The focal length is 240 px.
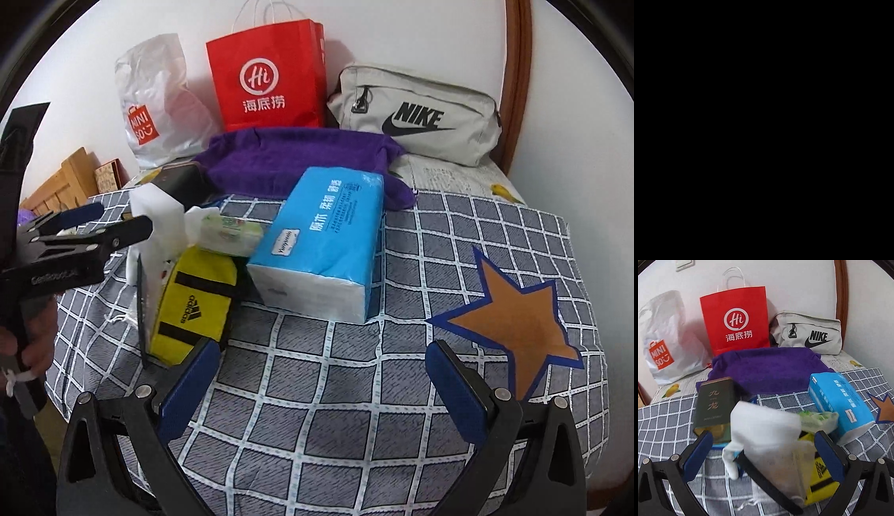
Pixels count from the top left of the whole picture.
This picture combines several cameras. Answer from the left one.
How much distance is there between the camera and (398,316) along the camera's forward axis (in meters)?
0.191

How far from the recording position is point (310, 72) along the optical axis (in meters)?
0.354

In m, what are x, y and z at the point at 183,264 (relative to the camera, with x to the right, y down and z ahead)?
(-0.123, -0.005, 0.191)

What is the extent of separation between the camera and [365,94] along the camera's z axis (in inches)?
14.69

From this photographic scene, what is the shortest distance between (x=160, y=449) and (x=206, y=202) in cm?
35.4

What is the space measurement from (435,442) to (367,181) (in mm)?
235

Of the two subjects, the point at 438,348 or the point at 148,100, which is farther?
the point at 148,100

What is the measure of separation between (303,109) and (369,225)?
376 mm

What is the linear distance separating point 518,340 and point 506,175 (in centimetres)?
59.7

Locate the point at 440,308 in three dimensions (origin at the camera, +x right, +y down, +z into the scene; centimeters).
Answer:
(10.3, 3.3, 19.4)

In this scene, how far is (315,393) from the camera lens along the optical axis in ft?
0.516

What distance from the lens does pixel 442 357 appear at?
0.288 feet

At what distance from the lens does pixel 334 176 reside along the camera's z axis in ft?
0.779

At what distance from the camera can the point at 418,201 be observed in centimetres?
29.3

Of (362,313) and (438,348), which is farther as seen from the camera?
(362,313)

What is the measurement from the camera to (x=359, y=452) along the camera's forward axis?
118 millimetres

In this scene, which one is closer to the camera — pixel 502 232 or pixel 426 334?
pixel 426 334
